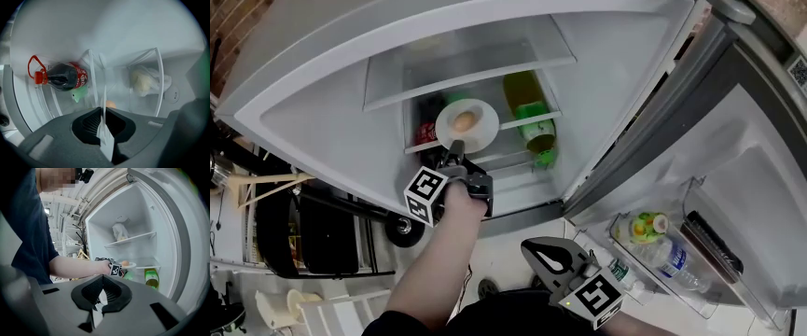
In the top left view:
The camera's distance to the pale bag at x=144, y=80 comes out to 21.7 cm.
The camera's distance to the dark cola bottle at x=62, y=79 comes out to 12.0 cm.
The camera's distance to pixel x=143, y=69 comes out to 26.6 cm.
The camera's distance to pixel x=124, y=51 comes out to 13.6 cm.
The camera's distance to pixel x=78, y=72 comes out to 16.3 cm.
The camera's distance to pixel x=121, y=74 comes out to 38.5 cm.
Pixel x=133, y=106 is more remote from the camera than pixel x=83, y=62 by 21.4 cm.
